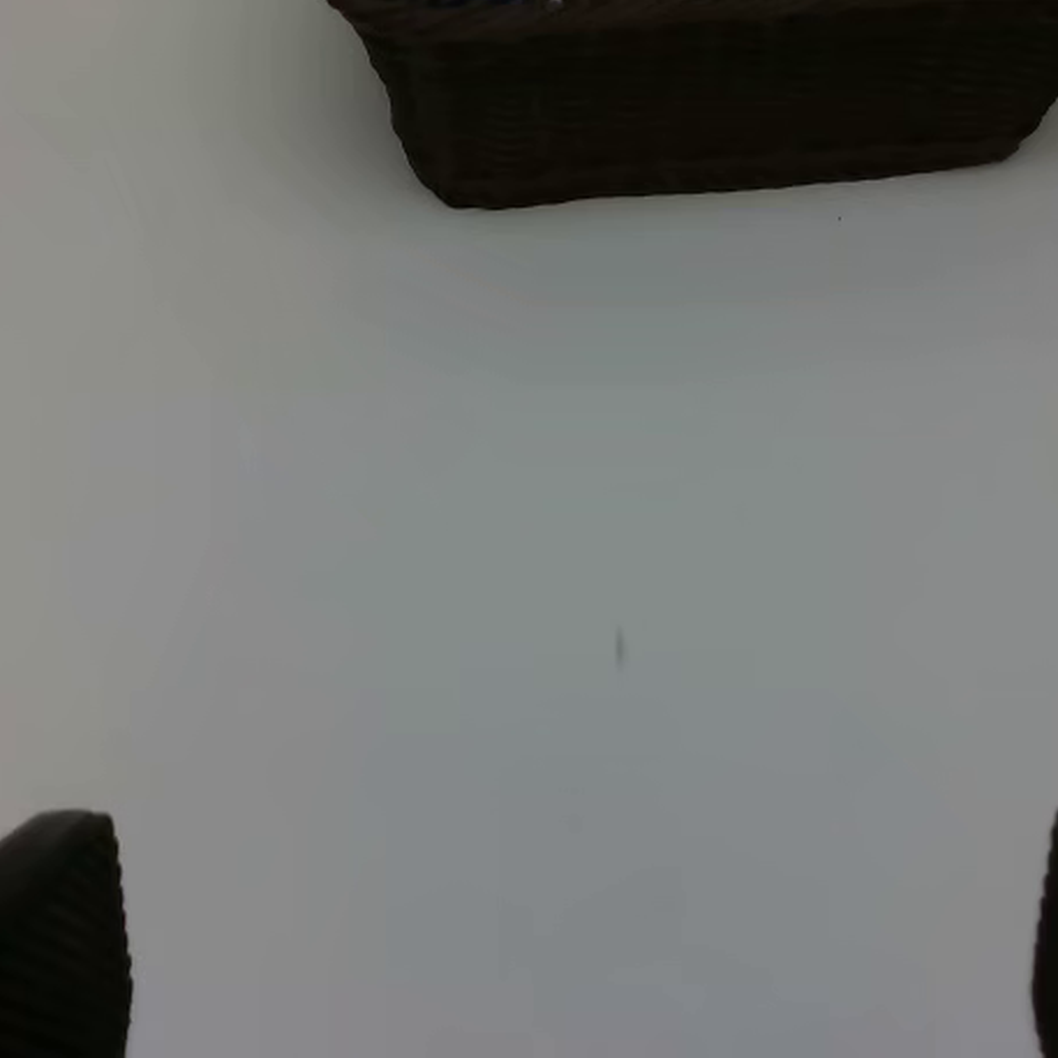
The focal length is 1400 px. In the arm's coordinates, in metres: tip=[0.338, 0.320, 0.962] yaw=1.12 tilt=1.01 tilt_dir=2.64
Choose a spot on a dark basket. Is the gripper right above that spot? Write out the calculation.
Dark basket: at (726, 82)
Spot straight below the gripper: below the picture
Offset right in the picture ≈ 0.076 m
Offset up in the picture ≈ 0.343 m
Picture right, in the arm's axes = (cos(yaw), sin(yaw)) = (cos(1.12), sin(1.12)) = (0.436, 0.900)
Picture up, in the arm's axes = (-sin(yaw), cos(yaw)) = (-0.900, 0.436)
Move = offset right · picture right + offset up · picture up = 0.076 · (0.436, 0.900) + 0.343 · (-0.900, 0.436) = (-0.276, 0.218) m
Goal = tip + move = (0.338, 0.320) + (-0.276, 0.218) = (0.062, 0.538) m
Length of the move = √((-0.276)² + 0.218²) = 0.352 m
Lined up (within 0.02 m)? 0.352 ≥ 0.02, so no
